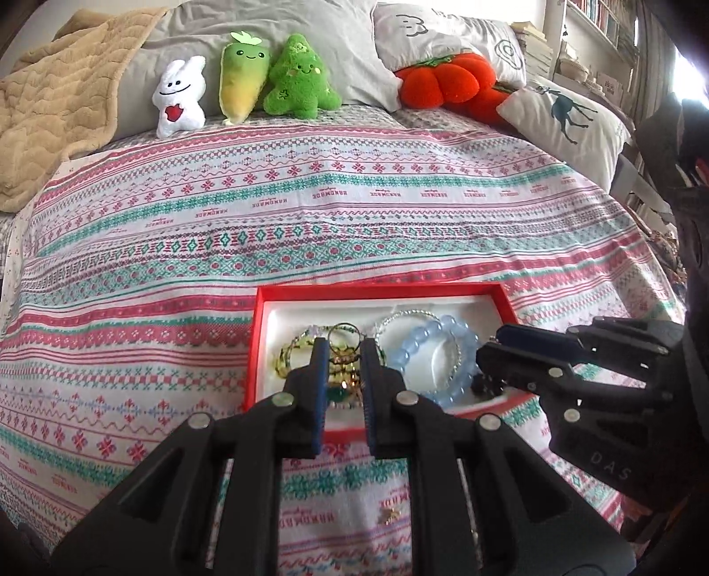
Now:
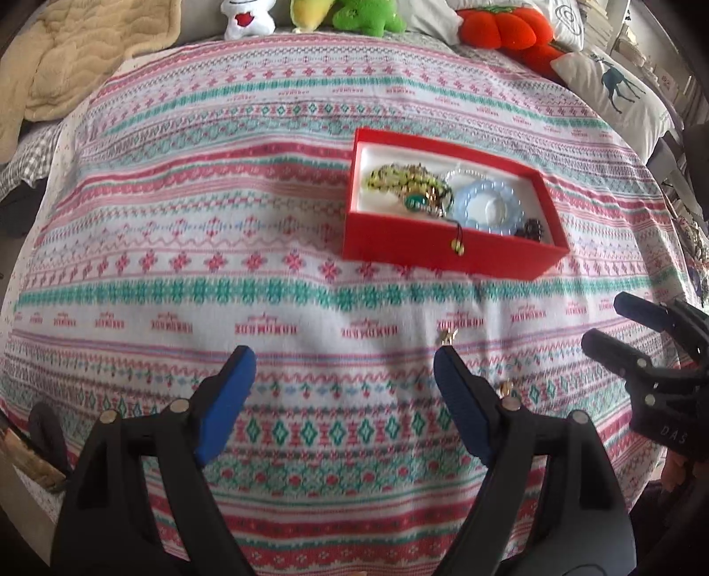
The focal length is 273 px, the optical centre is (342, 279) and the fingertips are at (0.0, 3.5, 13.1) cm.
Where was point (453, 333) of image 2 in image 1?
[399, 508]
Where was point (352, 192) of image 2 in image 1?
[256, 381]
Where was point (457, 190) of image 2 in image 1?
[392, 350]
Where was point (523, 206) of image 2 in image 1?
[481, 338]
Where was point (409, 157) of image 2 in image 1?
[331, 311]
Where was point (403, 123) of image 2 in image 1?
[329, 245]
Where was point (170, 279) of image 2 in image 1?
[101, 465]
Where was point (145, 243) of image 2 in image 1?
[73, 419]
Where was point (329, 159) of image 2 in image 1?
[243, 312]
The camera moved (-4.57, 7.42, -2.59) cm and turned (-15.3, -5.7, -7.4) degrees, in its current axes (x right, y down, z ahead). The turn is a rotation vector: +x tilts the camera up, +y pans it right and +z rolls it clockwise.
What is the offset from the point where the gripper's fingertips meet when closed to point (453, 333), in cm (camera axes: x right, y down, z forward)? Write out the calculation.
Match in image 1: (399, 508)
Lens distortion: too large to triangulate
Depth by eye ≈ 18.3 cm
Right of the camera ≈ 8.0 cm
Down from the camera ≈ 3.9 cm
From the fingertips = (right, down, depth) - fingertips = (8.0, 3.9, 18.3) - (0.0, 3.5, 13.1) = (8.0, 0.4, 5.2) cm
If I closed now, would that point be between the fingertips? no
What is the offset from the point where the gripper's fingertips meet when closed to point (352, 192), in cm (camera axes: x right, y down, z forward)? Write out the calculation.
Match in image 1: (256, 381)
Lens distortion: too large to triangulate
Depth by eye ≈ 16.4 cm
Right of the camera ≈ 0.6 cm
Down from the camera ≈ -5.4 cm
From the fingertips = (right, down, depth) - fingertips = (0.6, -5.4, 16.4) - (0.0, 3.5, 13.1) = (0.6, -8.9, 3.3) cm
If I closed now, would that point be between the fingertips? no
